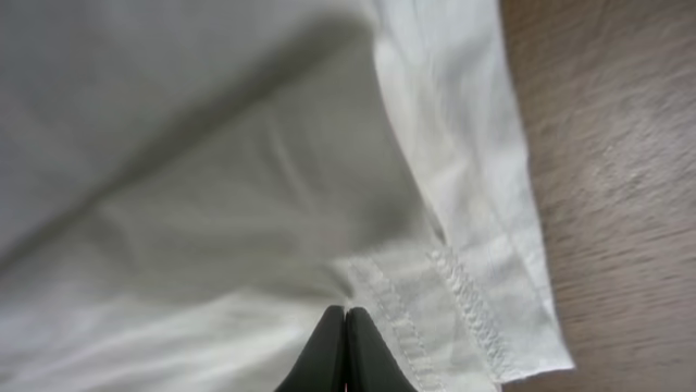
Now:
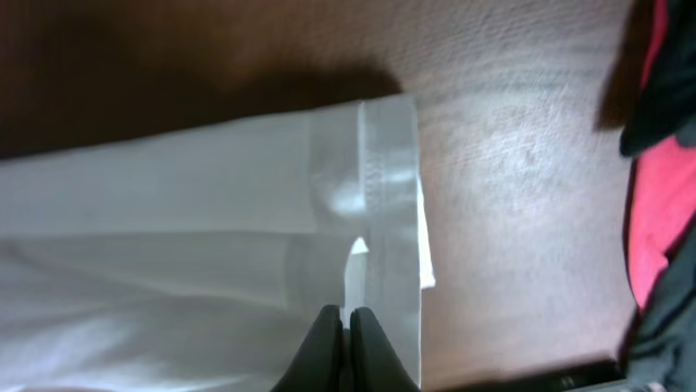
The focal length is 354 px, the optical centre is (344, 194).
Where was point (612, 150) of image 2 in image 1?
out of view
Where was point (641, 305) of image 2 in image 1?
out of view
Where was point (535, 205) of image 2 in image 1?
out of view
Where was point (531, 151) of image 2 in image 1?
out of view
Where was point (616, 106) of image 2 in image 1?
out of view
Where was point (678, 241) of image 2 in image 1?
out of view
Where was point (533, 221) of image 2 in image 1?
out of view
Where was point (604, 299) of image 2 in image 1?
out of view
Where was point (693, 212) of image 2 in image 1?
out of view
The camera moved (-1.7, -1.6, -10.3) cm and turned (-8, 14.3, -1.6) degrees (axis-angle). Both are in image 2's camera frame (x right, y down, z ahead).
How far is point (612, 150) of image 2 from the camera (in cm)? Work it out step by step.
In image 1: out of view, so can't triangulate
Depth by eye ≈ 18.2 cm
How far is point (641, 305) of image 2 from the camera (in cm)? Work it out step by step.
In image 1: out of view, so can't triangulate
Depth by eye ≈ 27.7 cm
